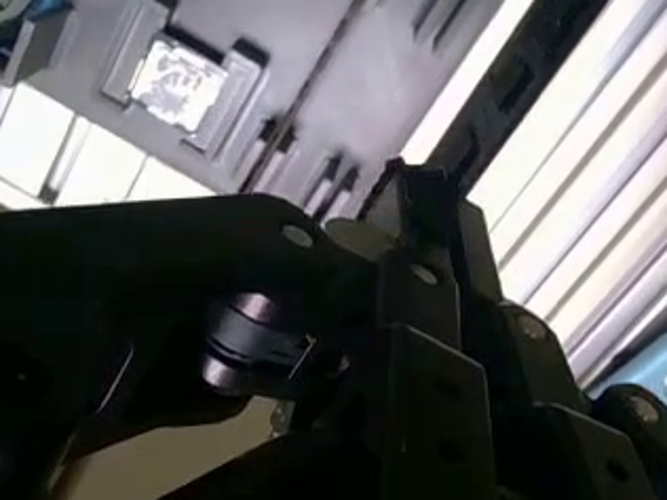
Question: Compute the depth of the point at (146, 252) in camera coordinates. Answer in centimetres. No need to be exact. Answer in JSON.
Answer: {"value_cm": 9}

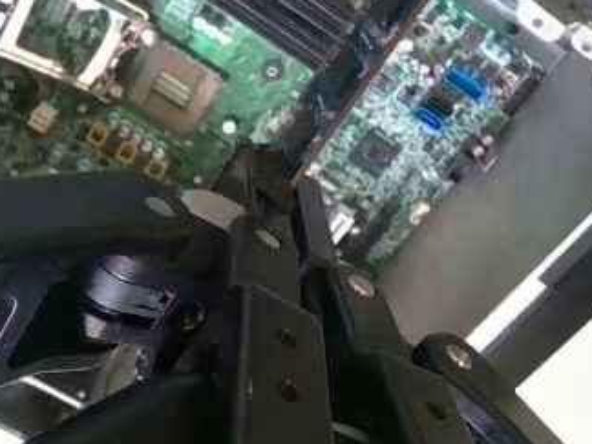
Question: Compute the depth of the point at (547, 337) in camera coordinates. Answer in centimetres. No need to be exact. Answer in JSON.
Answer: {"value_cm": 27}

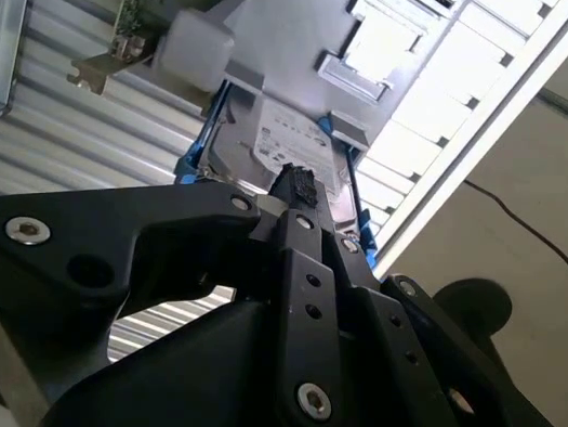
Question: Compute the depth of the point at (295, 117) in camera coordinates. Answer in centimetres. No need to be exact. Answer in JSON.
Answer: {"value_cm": 33}

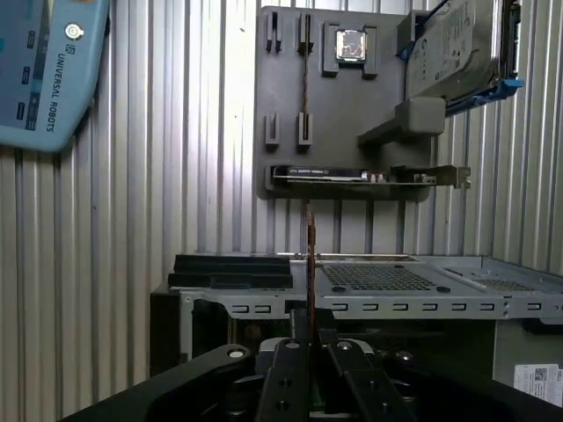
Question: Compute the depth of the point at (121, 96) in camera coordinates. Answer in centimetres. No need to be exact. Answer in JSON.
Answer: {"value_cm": 38}

